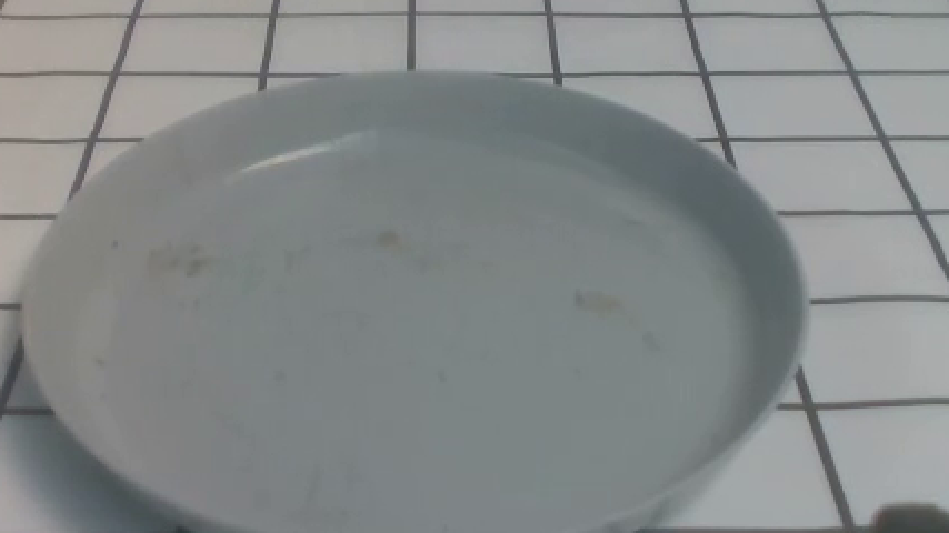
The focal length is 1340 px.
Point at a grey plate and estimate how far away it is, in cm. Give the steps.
Pixel: (418, 307)
Edges: (23, 328), (805, 328)
Size in the image = 805 - 23 = 782 px
Physical size ≈ 19.0 cm
Depth = focal length × physical size / size in the image = 1340 × 19.0 / 782 = 32.6 cm
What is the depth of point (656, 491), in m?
0.309
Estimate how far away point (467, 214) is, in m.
0.392
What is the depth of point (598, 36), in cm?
47.9
